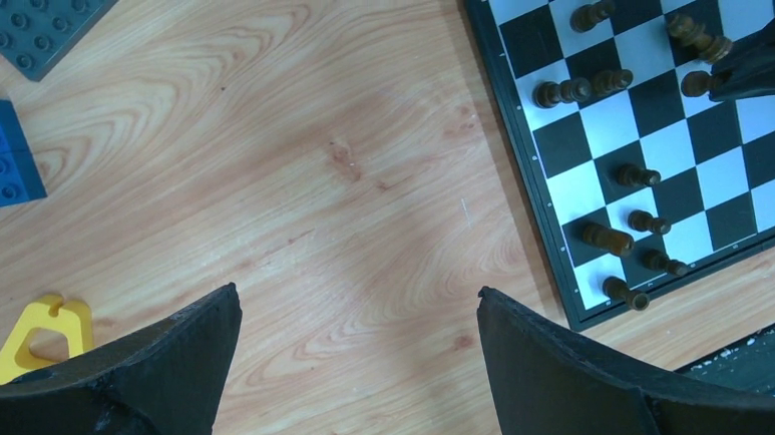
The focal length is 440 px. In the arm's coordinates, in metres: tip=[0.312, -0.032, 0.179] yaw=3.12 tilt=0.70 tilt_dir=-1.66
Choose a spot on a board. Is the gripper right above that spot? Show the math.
Board: pixel (704, 140)
Going straight down, the gripper lands at: (344, 223)
Offset right in the picture ~ 0.254 m
Offset up in the picture ~ 0.064 m
Picture right, in the arm's axes = (cos(yaw), sin(yaw)) = (cos(3.12), sin(3.12)) = (-1.000, 0.022)
Picture up, in the arm's axes = (-sin(yaw), cos(yaw)) = (-0.022, -1.000)
Move = offset right * picture right + offset up * picture up = 0.254 * (-1.000, 0.022) + 0.064 * (-0.022, -1.000) = (-0.255, -0.058) m
Target = tip + move = (0.312, -0.032) + (-0.255, -0.058) = (0.057, -0.090) m
Length of the move = sqrt((-0.255)**2 + (-0.058)**2) = 0.262 m
Lined up (within 0.02 m)? 0.262 >= 0.02, so no
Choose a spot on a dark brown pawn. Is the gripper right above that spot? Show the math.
Dark brown pawn: pixel (616, 290)
Going straight down, the gripper lands at: (344, 223)
Offset right in the picture ~ 0.198 m
Offset up in the picture ~ -0.044 m
Picture right, in the arm's axes = (cos(yaw), sin(yaw)) = (cos(3.12), sin(3.12)) = (-1.000, 0.022)
Picture up, in the arm's axes = (-sin(yaw), cos(yaw)) = (-0.022, -1.000)
Move = offset right * picture right + offset up * picture up = 0.198 * (-1.000, 0.022) + (-0.044) * (-0.022, -1.000) = (-0.197, 0.048) m
Target = tip + move = (0.312, -0.032) + (-0.197, 0.048) = (0.115, 0.016) m
Length of the move = sqrt((-0.197)**2 + 0.048**2) = 0.203 m
Lined up (within 0.02 m)? 0.203 >= 0.02, so no
